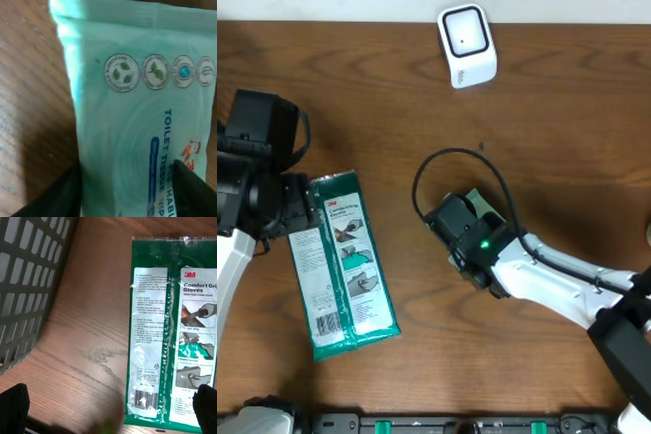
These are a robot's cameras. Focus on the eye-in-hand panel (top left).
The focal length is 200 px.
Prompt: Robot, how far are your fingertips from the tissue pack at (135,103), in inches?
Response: That's about 1.6 in.

